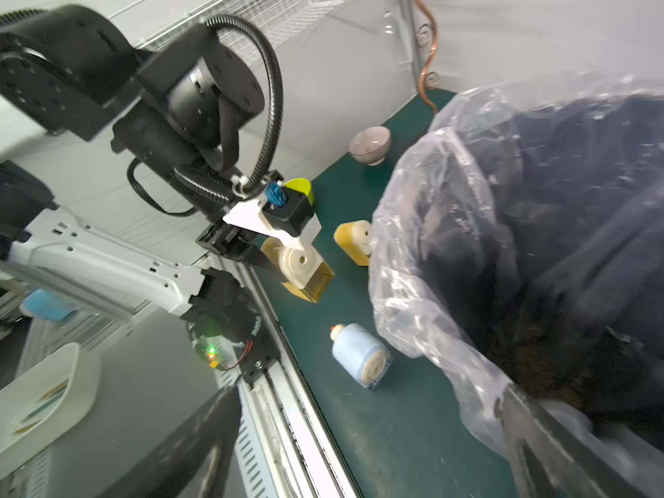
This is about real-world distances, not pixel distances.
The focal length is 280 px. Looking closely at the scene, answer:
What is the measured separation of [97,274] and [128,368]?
1.141 ft

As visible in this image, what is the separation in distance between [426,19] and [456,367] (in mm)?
872

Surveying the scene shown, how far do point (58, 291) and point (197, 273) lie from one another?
424 millimetres

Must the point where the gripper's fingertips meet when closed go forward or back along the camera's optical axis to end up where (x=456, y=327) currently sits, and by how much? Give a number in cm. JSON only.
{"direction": "forward", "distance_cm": 4.1}

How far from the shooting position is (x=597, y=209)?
21.5 centimetres

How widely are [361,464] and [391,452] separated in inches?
1.69

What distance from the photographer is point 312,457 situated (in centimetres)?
40.0

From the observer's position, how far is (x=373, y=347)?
0.367 meters

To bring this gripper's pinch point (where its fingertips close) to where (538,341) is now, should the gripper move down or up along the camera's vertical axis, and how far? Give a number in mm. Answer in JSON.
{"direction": "down", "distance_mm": 58}

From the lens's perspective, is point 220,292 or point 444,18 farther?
point 444,18

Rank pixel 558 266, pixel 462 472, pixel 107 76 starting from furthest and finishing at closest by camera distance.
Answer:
pixel 462 472
pixel 558 266
pixel 107 76

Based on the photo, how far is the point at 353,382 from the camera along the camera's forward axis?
43.6 centimetres

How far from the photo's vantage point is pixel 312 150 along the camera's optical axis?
2.615 feet

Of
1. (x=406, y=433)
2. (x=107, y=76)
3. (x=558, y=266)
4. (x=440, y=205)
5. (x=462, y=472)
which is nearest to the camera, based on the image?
(x=440, y=205)

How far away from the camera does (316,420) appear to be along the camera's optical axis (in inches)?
16.81

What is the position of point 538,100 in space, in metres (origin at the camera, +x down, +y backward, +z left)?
(-0.103, -0.188, -0.154)

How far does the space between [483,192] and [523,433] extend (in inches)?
6.52

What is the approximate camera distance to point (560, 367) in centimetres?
30.0

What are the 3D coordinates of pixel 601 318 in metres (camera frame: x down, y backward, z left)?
(0.068, -0.258, -0.280)

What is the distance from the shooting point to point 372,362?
0.367 m

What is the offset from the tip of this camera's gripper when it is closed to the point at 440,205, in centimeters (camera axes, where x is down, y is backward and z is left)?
(-8.1, -11.3, -7.2)

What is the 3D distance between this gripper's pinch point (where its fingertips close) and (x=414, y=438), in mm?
336

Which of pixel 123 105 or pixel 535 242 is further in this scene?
pixel 535 242

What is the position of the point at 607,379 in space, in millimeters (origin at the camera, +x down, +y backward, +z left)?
(133, -272, -301)

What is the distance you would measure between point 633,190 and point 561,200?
0.167 ft

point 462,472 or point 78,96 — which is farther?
point 462,472

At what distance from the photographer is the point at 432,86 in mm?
802
